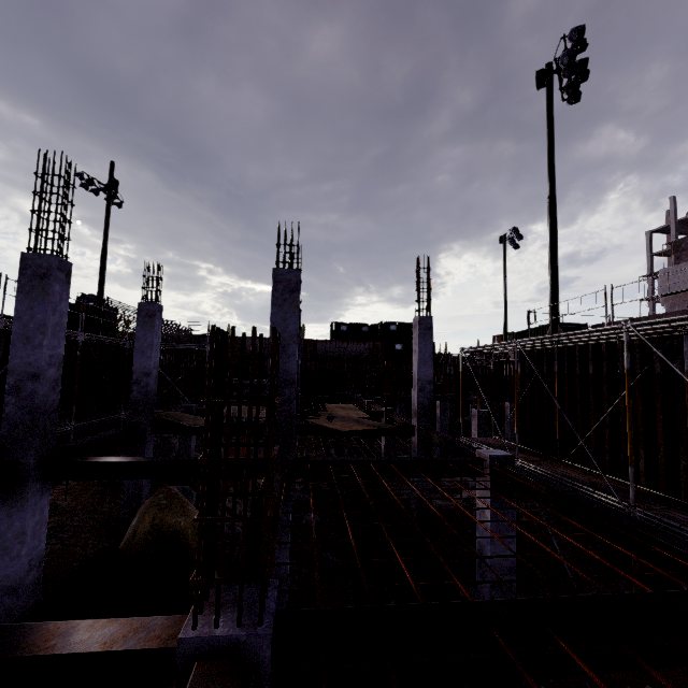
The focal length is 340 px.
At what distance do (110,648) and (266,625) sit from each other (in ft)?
3.45

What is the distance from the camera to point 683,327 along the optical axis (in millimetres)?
7746

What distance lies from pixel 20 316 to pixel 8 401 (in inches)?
66.1

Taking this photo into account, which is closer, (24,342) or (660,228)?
(24,342)

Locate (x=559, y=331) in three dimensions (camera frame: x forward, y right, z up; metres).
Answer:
(12.99, 8.14, 0.47)

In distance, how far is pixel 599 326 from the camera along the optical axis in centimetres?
1188

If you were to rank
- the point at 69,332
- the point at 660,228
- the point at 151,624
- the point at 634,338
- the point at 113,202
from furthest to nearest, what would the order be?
the point at 660,228, the point at 113,202, the point at 69,332, the point at 634,338, the point at 151,624

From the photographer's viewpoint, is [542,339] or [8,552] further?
[542,339]

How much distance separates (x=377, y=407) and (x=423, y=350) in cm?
845

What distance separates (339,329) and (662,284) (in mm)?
35373

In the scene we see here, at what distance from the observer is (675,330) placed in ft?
26.7

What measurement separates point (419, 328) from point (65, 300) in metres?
10.5

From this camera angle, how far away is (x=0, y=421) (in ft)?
42.0

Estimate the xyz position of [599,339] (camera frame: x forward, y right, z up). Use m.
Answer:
(10.38, 7.70, 0.15)

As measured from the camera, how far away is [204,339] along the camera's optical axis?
125 ft

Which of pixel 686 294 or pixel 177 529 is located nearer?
pixel 177 529

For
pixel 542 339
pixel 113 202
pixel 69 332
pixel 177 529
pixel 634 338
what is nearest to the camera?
pixel 177 529

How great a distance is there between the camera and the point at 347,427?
12.0m

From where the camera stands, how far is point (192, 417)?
521 inches

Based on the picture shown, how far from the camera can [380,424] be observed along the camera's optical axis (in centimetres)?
1297

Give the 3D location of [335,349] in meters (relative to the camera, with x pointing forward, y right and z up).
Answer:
(39.88, -0.93, -0.69)

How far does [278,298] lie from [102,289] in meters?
19.1

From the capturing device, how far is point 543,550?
9.76 m
